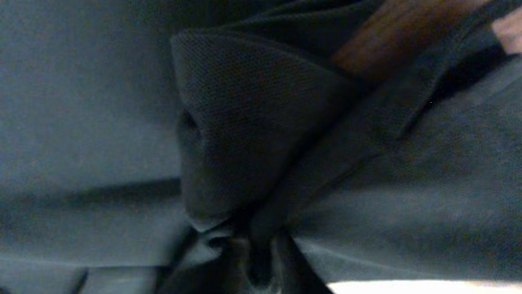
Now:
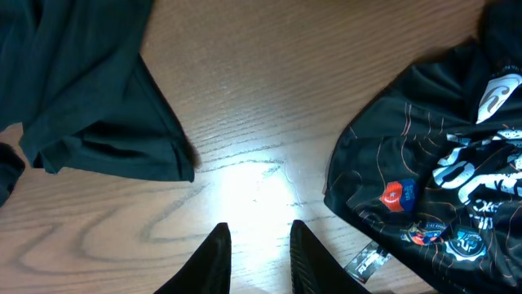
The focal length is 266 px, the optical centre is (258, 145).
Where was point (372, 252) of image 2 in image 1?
out of view
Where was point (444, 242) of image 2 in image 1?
out of view
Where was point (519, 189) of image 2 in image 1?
out of view
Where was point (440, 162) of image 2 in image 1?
out of view
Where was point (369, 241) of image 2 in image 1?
out of view
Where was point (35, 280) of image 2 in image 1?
out of view
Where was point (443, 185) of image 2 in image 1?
out of view
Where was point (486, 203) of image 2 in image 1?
out of view
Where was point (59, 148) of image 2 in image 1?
out of view
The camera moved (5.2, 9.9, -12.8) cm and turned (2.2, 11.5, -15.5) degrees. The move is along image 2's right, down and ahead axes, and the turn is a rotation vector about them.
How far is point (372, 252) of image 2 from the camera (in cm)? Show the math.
In image 1: out of view, so can't triangulate
Depth ≈ 28.8 cm
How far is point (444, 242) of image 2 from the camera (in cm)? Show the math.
In image 1: out of view, so can't triangulate
Depth ≈ 26.9 cm
